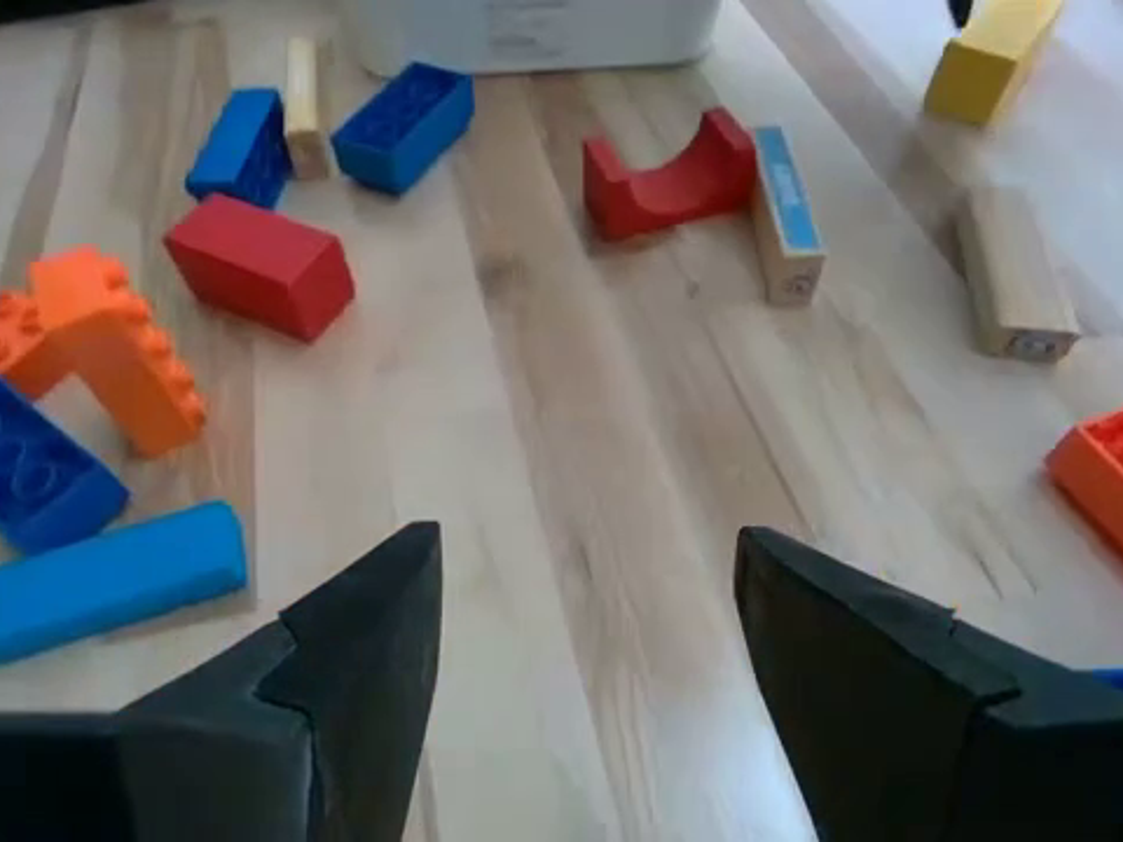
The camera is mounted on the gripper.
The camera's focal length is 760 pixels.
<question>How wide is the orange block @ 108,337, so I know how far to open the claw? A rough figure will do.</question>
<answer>1 inch</answer>
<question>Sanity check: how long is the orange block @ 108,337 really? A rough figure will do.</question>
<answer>3 inches</answer>
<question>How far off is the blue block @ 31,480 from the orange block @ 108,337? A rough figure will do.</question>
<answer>2 inches</answer>
